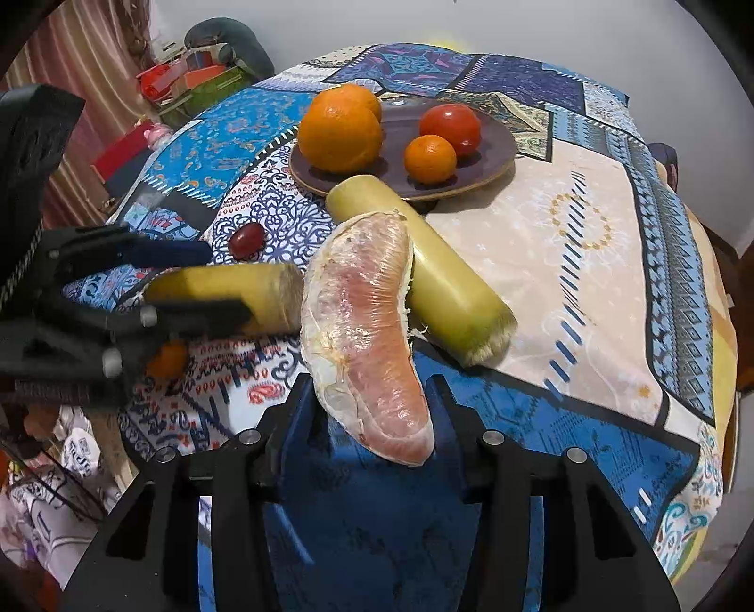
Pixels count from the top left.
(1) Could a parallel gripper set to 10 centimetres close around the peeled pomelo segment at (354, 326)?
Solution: yes
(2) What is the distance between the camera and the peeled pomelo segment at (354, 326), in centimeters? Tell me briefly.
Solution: I'd estimate 11.1 centimetres.
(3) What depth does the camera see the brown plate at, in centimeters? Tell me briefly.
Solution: The depth is 18.9 centimetres.
